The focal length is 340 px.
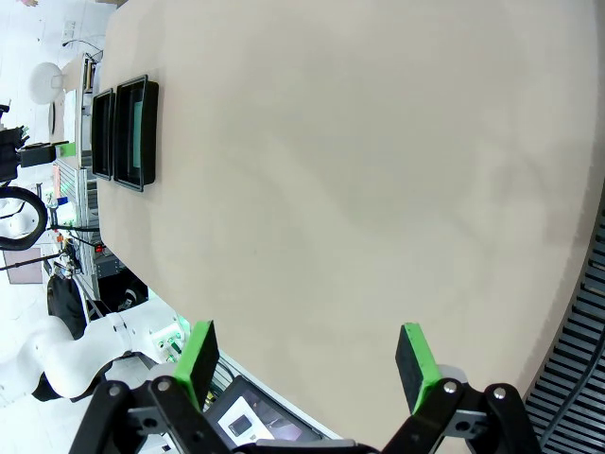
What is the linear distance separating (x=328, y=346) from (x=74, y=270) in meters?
1.98

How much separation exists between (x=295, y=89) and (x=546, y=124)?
22.4cm

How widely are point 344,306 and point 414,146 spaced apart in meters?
0.16

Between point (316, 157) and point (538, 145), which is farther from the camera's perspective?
point (316, 157)

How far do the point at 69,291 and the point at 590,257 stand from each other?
2072 mm

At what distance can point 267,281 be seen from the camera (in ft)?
1.24

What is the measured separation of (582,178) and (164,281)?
1.948 feet

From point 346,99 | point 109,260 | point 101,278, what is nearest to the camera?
point 346,99

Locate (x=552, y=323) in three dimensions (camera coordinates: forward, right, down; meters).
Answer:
(0.190, 0.181, 0.063)

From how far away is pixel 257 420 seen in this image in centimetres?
62.1

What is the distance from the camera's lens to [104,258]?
1746mm

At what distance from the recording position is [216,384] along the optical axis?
2.642 ft

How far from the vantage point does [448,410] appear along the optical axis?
3.15 inches

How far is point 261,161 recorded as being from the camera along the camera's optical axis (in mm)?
351

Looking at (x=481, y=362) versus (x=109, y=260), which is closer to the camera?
(x=481, y=362)

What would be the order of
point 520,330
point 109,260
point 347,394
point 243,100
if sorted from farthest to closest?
point 109,260, point 243,100, point 347,394, point 520,330

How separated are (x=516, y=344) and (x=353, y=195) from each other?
0.18 metres

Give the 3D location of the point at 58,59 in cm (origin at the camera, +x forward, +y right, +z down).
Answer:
(221.3, -223.5, -162.0)

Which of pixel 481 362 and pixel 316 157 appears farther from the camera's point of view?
pixel 316 157

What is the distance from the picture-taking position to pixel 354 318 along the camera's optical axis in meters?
0.31

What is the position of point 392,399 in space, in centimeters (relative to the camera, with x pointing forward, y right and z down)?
(29.4, 8.9, 15.9)

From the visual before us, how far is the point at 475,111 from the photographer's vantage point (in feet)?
0.67

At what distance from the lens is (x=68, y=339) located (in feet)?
2.21
